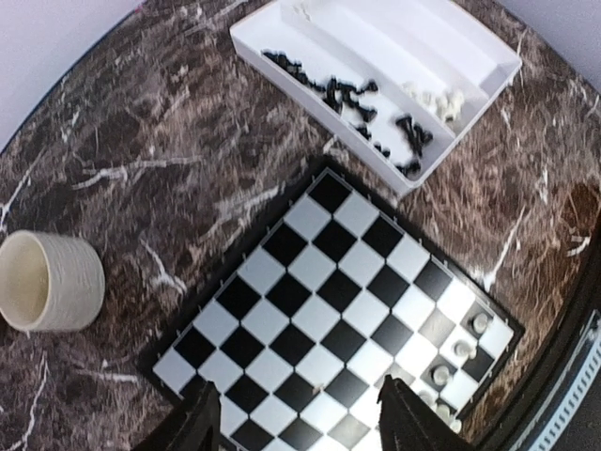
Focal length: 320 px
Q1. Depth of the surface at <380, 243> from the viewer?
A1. ~28.5 cm.

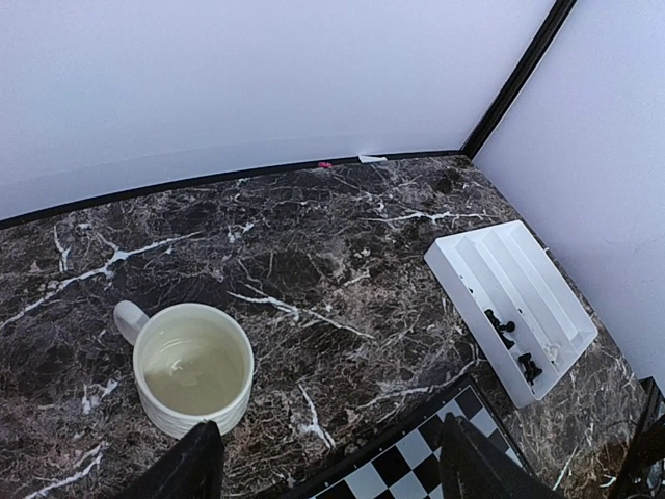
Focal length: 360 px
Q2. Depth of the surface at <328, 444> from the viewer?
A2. ~30.5 cm.

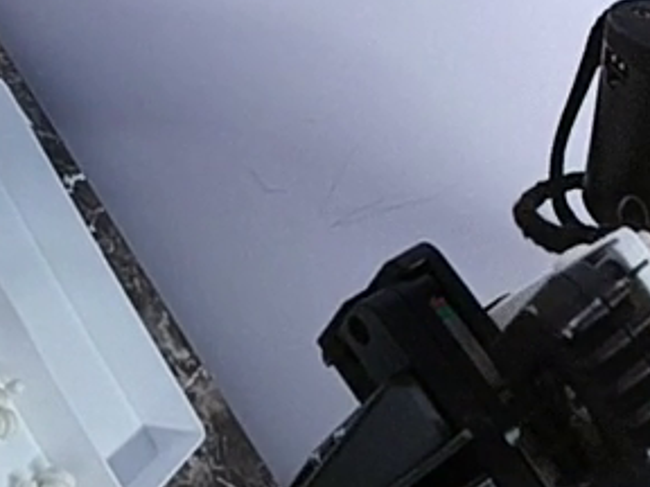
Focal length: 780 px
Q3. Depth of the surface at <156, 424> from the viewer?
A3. ~46.2 cm.

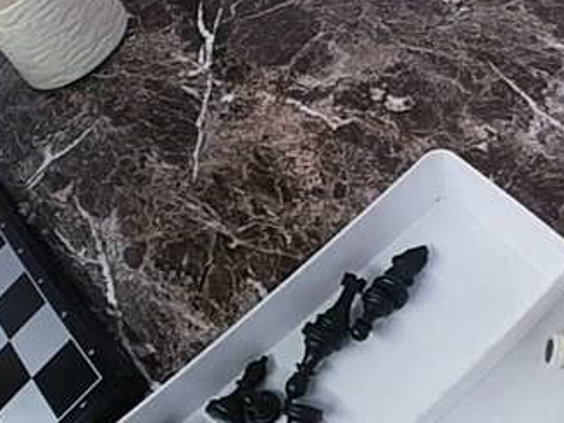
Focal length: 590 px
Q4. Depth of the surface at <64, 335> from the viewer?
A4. ~29.4 cm.

